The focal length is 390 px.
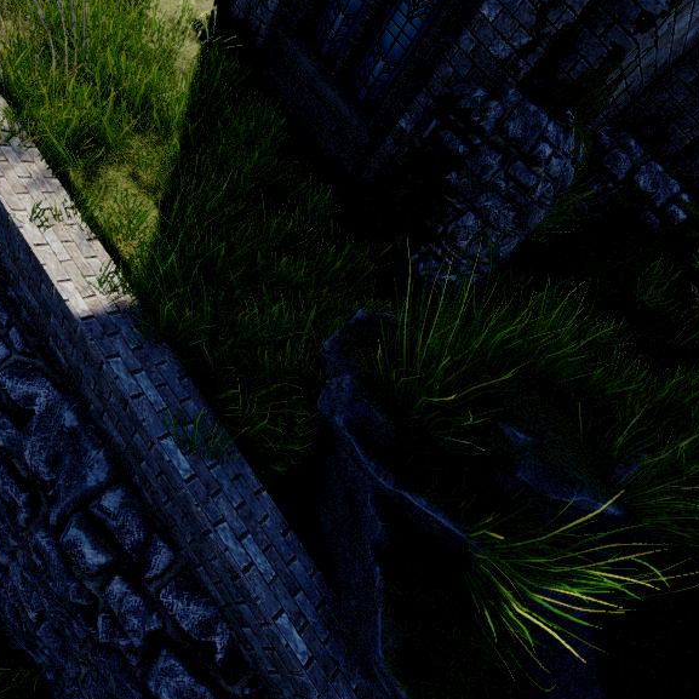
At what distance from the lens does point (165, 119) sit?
189 inches

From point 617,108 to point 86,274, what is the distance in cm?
757

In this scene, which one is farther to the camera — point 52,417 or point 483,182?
point 483,182

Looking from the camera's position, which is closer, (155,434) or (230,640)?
(155,434)

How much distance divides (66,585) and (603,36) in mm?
7401

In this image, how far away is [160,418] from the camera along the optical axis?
2.99 meters

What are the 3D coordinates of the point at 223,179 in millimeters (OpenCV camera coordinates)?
(-1458, -1972, 4460)

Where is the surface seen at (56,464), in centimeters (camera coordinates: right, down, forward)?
(-261, 102, 352)

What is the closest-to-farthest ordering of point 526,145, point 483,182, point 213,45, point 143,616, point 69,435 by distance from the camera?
point 143,616
point 69,435
point 526,145
point 483,182
point 213,45

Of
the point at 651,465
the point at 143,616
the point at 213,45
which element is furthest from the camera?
the point at 213,45

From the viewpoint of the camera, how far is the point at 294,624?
2.79 metres

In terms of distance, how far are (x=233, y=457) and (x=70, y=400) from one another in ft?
5.75

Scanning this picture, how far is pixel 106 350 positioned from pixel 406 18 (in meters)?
5.67

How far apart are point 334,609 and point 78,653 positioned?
2843 mm

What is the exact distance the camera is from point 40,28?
4.52m

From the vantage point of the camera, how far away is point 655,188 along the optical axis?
600 cm

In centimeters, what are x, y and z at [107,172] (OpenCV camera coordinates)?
(-252, -185, 403)

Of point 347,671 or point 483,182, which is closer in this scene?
point 347,671

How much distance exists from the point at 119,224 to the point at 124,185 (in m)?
0.68

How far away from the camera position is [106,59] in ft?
14.0

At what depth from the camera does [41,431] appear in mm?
3533

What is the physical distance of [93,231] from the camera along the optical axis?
3523 mm

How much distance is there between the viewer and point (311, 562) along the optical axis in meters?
3.07
